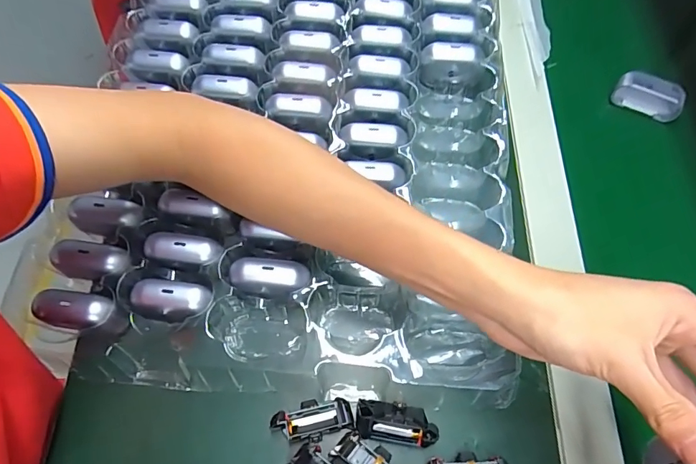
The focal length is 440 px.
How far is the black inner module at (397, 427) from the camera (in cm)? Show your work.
Opposite edges: (355, 416), (438, 430)
Physical span ~ 5.6 cm
Apparent span = sqrt((438 - 355)**2 + (430 - 416)**2) = 84 px
Distance = focal length * physical span / apparent span = 440 * 5.6 / 84 = 29.3 cm
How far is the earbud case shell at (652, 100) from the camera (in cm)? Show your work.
Opposite edges: (615, 85), (683, 110)
Physical span ~ 6.9 cm
Apparent span = sqrt((683 - 615)**2 + (110 - 85)**2) = 72 px
Distance = focal length * physical span / apparent span = 440 * 6.9 / 72 = 42.2 cm
